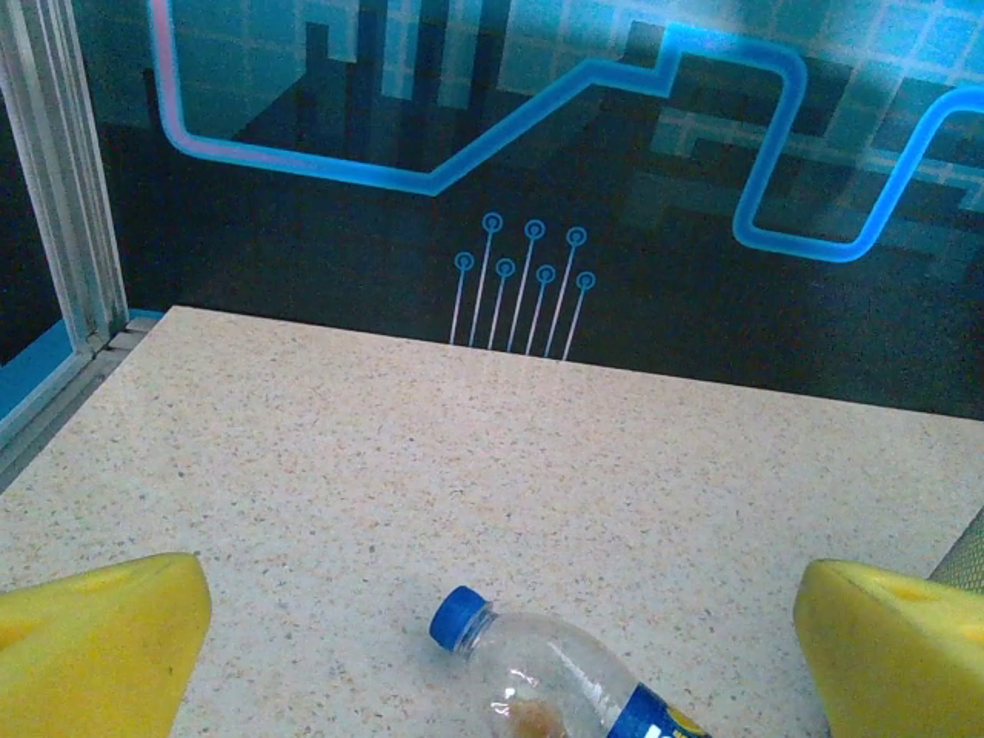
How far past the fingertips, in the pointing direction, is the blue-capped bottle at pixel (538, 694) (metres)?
0.104 m

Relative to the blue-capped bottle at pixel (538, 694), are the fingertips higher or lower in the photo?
higher

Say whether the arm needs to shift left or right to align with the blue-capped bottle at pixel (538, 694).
right

